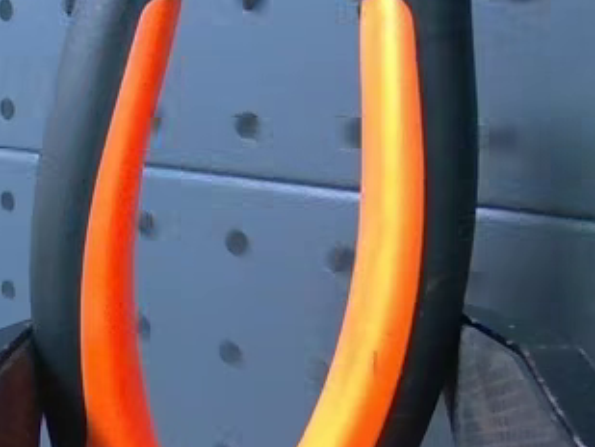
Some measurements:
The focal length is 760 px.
the pliers at (382,272) depth (from camera) (centimeters): 8.3
the point at (93,236) depth (from camera) (centimeters): 8.0
the point at (60,426) depth (from camera) (centimeters): 8.1
